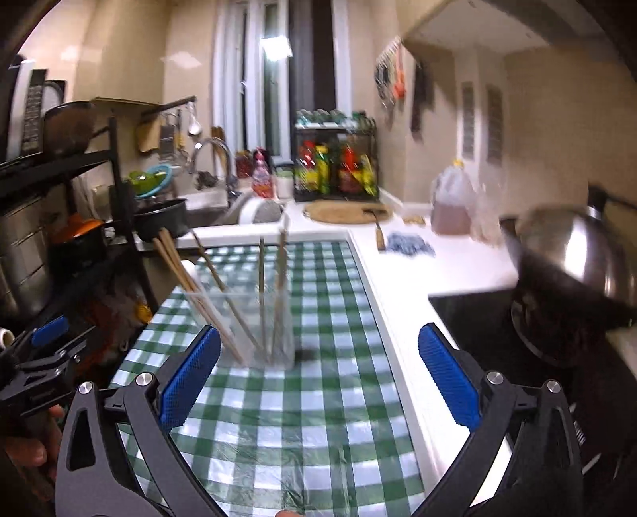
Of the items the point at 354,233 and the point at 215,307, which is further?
the point at 354,233

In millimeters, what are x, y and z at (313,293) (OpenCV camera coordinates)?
(-12, 76, 556)

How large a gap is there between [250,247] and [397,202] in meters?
0.574

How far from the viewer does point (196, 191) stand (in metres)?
1.251

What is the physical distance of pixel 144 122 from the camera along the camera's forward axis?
1.025m

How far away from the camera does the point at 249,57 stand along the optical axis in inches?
40.12

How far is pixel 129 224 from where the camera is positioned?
711 mm

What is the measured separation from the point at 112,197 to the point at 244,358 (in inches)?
39.67

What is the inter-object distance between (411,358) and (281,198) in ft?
3.559

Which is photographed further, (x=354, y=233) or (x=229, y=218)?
(x=229, y=218)

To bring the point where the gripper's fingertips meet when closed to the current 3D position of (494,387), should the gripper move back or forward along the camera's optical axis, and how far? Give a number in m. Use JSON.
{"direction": "back", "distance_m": 0.071}

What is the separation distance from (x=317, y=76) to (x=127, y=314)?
1.525 meters

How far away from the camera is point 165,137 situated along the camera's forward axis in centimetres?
108.9

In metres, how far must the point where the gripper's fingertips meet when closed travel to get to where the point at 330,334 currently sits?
0.320

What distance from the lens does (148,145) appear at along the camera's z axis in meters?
1.082

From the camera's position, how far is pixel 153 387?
0.061m

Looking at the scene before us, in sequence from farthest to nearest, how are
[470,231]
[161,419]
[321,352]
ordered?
[470,231] → [321,352] → [161,419]

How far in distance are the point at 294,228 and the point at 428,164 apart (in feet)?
1.789

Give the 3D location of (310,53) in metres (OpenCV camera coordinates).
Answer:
(-0.047, -1.175, 1.014)

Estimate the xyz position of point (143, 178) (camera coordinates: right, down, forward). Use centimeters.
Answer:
(-90.1, -41.8, 96.6)

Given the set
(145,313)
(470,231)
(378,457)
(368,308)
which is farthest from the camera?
(145,313)

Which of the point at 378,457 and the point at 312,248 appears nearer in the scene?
the point at 378,457

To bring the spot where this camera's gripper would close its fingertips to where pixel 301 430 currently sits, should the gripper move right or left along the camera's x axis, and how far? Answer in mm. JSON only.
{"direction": "left", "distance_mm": 24}

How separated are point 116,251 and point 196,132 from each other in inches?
30.92

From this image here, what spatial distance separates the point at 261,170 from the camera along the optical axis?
1.163m

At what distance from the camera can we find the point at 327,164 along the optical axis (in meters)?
1.125

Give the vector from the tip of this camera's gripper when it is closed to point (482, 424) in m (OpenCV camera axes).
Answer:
(0.046, 0.011, -0.083)
